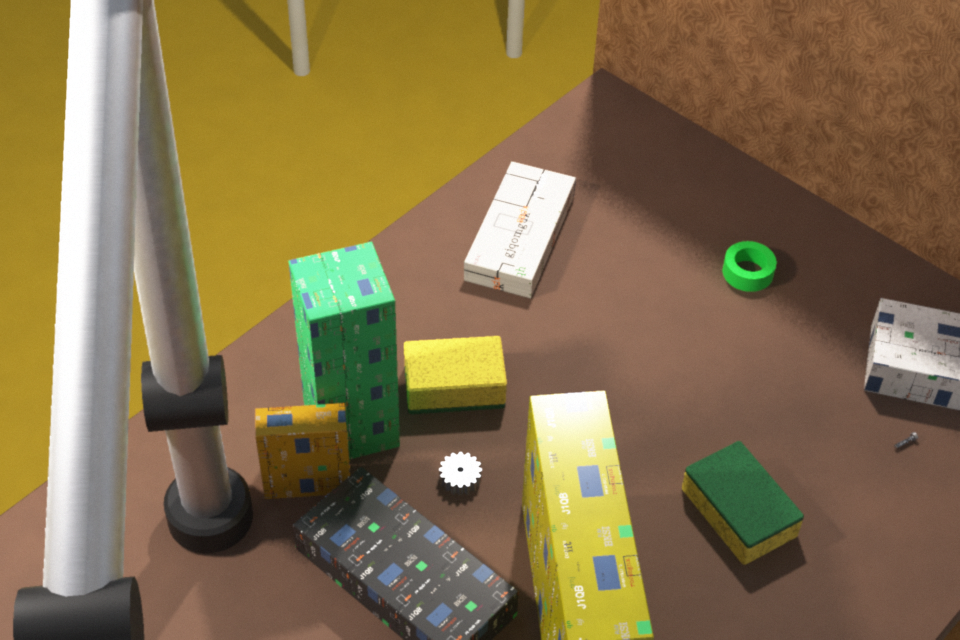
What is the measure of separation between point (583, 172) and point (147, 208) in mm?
666

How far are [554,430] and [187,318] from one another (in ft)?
0.982

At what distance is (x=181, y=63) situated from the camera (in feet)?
9.063

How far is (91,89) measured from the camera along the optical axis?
0.915 meters

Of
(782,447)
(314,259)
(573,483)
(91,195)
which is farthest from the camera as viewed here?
(782,447)

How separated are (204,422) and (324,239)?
130.8 cm

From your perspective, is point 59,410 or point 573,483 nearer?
point 59,410

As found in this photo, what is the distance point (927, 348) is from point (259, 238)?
131.1cm

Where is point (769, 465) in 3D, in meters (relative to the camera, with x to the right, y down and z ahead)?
(0.260, 0.131, 1.403)

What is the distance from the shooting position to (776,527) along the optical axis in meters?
1.322

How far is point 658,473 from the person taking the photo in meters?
1.395

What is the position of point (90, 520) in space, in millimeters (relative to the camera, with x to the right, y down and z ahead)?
(-211, 108, 845)

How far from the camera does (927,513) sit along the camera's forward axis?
1.373 m

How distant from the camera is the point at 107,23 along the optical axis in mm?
928

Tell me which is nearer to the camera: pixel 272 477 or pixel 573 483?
pixel 573 483

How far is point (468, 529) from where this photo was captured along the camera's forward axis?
1.353 metres

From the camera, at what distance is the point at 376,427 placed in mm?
1374
